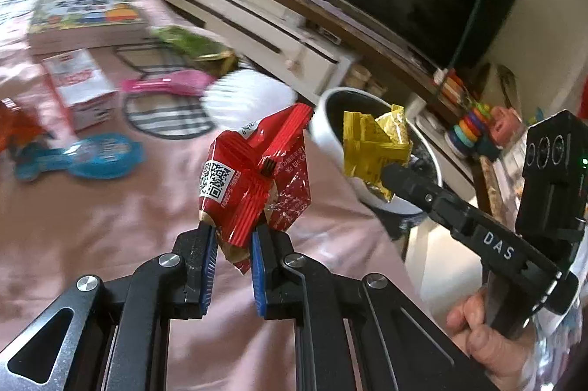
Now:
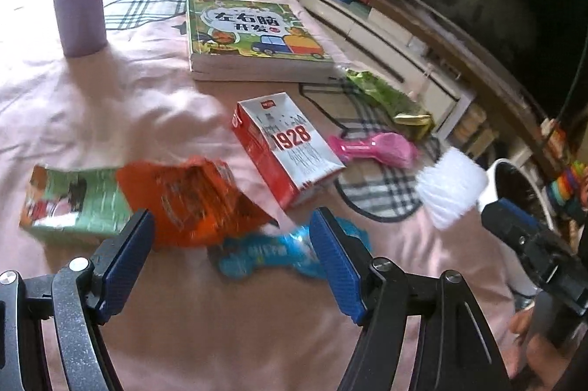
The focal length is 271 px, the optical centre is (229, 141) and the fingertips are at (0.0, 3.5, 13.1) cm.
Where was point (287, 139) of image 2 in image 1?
[73, 79]
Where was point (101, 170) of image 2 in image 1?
out of view
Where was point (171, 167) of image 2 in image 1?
out of view
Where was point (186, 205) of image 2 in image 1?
out of view
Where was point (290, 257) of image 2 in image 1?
[64, 161]
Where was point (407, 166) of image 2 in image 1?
[200, 93]
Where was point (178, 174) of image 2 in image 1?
out of view
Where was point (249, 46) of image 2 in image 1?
[72, 22]
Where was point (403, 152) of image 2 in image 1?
[197, 82]
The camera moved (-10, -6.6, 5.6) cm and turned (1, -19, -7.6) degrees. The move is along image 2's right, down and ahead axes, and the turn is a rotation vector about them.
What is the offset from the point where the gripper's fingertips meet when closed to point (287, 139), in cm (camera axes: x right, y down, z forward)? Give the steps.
Match in image 1: (73, 79)
Lens distortion: too large to triangulate
Depth ≈ 19.4 cm
Right of the camera = (x - centre x) * depth / focal length = (287 - 229) * 19.4 / 271 = 4.2 cm
Down from the camera = (y - centre y) * depth / focal length = (139 - 141) * 19.4 / 271 = -0.1 cm
From the fingertips = (right, down, depth) - fingertips = (4.2, -0.1, 19.4) - (0.0, 3.5, 13.1) = (4.2, -3.6, 6.3) cm
Would closing now pinch that exact spot? no
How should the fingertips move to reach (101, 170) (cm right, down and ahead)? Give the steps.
Match in image 1: out of view, so can't triangulate
Depth ≈ 15.2 cm
Right of the camera ≈ -7.9 cm
Down from the camera ≈ 1.8 cm
From the fingertips = (right, down, depth) - fingertips = (-7.9, 1.8, 15.2) - (0.0, 3.5, 13.1) = (-7.9, -1.7, 2.1) cm
Would closing now pinch that exact spot? no
